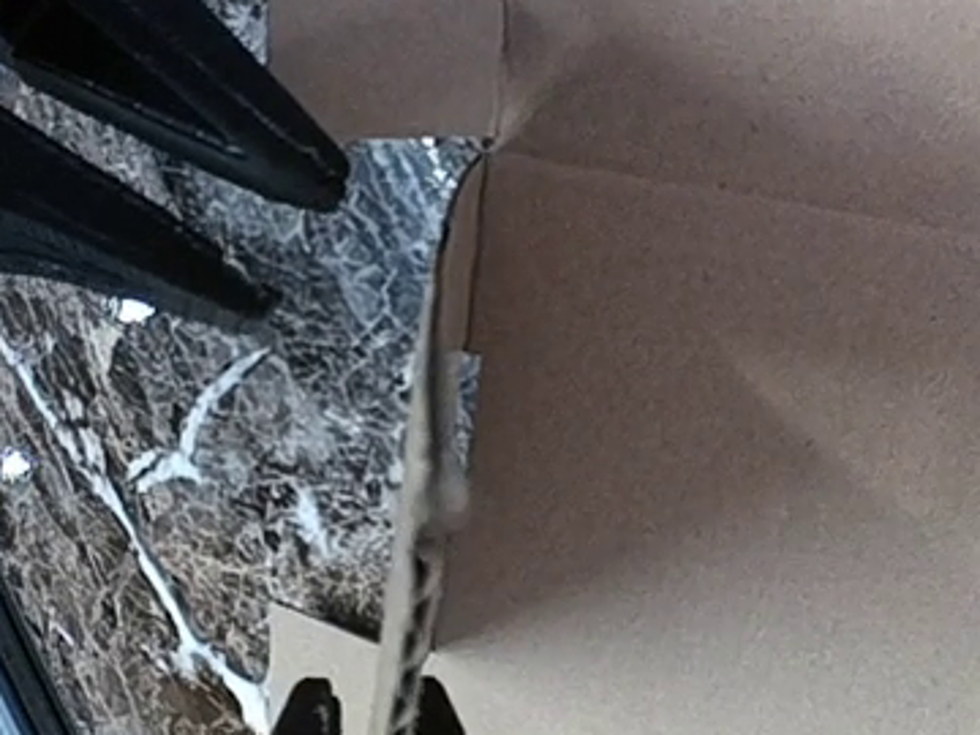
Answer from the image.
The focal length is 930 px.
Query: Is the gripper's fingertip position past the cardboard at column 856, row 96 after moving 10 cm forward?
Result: yes
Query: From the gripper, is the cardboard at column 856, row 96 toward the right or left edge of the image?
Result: right
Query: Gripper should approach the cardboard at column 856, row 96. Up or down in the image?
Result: up
